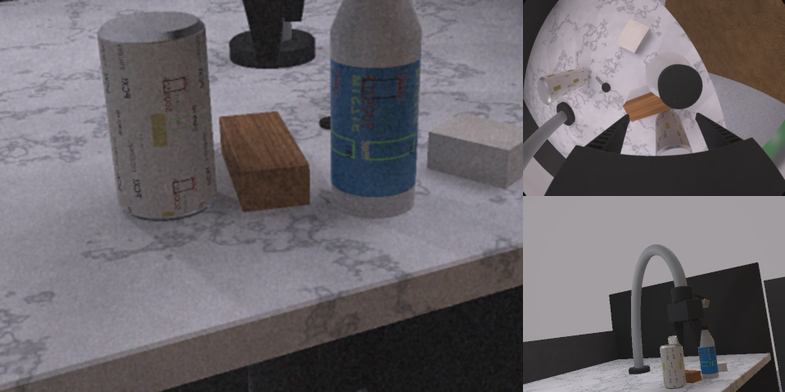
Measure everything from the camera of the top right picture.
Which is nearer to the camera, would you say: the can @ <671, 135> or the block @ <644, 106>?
The can is closer to the camera.
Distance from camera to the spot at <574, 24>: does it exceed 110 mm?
yep
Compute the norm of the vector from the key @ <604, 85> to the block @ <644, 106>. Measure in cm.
The distance is about 11.5 cm.
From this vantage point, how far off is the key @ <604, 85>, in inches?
Approximately 8.9 in.
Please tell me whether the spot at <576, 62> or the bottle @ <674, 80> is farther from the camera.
Farther: the spot at <576, 62>
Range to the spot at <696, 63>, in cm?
Approximately 20.9 cm.
